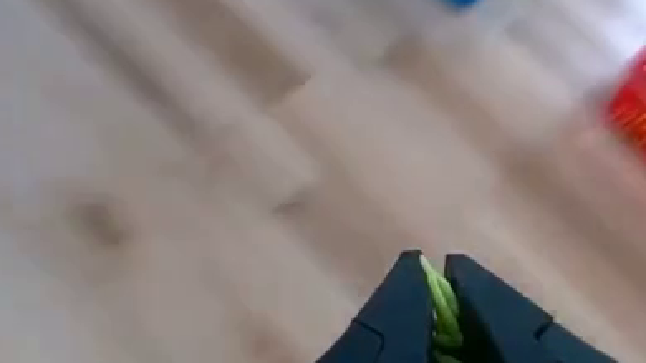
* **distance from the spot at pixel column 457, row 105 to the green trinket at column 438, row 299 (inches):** 11.6
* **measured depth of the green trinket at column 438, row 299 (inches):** 3.3
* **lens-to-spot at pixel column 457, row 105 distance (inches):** 14.2
